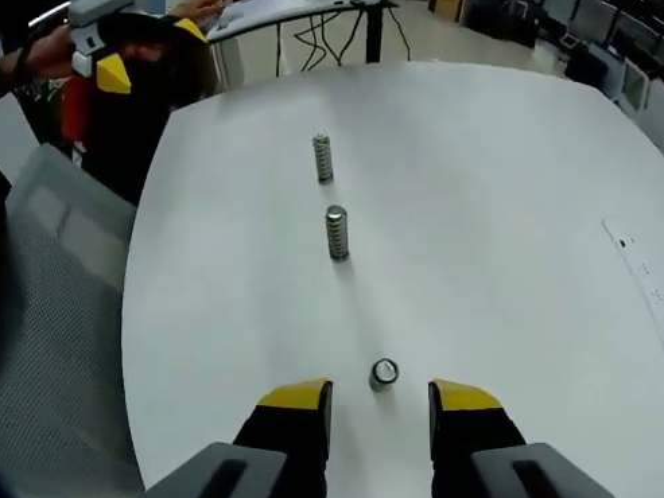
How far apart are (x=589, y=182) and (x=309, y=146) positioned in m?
0.401

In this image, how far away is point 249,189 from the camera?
0.299 metres

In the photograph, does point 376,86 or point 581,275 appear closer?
point 581,275

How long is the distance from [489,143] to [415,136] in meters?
0.104

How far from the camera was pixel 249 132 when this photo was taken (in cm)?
36.0

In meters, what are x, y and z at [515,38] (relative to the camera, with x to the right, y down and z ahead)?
(2.700, -3.439, 2.874)

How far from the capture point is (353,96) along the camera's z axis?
393 mm

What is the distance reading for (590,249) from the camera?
0.732ft

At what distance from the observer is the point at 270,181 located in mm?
302

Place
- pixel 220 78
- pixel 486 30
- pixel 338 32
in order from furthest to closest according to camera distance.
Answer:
pixel 486 30 > pixel 338 32 > pixel 220 78

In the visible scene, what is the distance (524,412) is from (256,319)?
0.745ft

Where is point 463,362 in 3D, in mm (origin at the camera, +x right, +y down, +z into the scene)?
(97, 86, 186)

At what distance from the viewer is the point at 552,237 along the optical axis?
236mm

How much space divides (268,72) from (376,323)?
2.687 meters

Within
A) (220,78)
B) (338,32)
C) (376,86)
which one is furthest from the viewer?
(338,32)

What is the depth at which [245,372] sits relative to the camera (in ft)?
0.649

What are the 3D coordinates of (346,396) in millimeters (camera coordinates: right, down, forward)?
(8, 104, 183)

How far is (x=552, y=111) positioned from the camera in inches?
15.25

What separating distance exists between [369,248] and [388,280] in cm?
3.4

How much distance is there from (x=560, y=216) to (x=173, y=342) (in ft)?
1.389

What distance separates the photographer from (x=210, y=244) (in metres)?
0.264

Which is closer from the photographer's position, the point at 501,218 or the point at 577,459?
the point at 577,459

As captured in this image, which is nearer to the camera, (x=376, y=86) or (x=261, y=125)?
(x=261, y=125)
